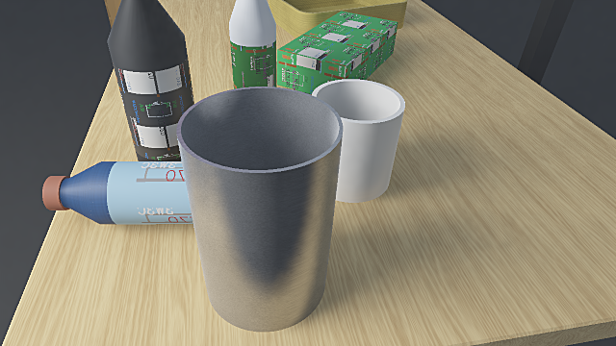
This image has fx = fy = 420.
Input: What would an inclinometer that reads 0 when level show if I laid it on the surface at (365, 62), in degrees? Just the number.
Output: 90
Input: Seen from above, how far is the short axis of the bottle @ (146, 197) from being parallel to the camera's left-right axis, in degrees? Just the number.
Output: 85
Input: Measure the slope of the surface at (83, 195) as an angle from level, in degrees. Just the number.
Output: 59
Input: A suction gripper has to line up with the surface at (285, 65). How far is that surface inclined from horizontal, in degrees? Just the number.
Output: 90
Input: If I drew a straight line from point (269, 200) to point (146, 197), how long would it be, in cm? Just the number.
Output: 16.6
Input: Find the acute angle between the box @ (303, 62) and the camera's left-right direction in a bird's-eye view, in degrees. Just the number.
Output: 62
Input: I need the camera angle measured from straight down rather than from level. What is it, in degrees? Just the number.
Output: 53
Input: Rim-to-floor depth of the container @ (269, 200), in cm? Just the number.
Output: 14.1
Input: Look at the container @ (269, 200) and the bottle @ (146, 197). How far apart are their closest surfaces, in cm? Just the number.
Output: 1.8
